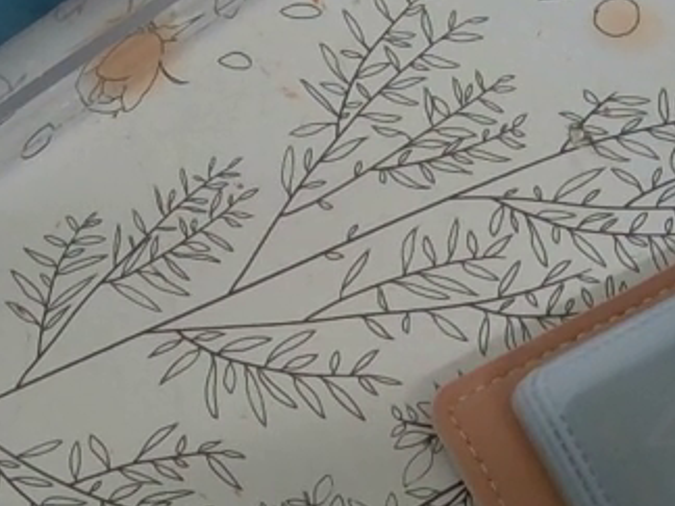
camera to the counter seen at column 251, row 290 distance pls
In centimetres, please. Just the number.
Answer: 14.1
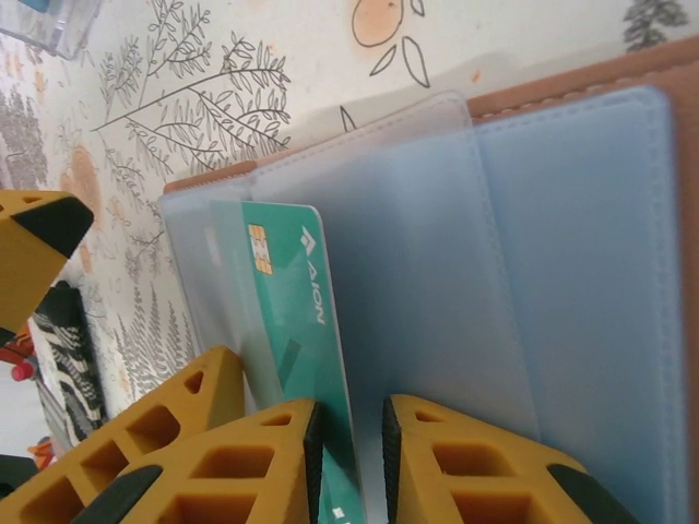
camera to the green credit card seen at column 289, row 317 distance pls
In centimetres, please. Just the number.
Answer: 9.1
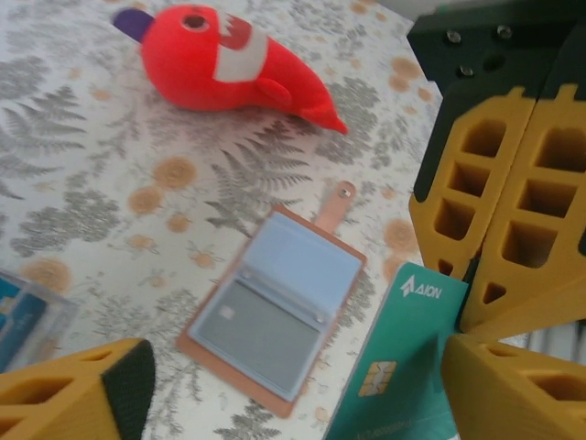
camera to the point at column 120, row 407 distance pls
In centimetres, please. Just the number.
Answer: 7.9
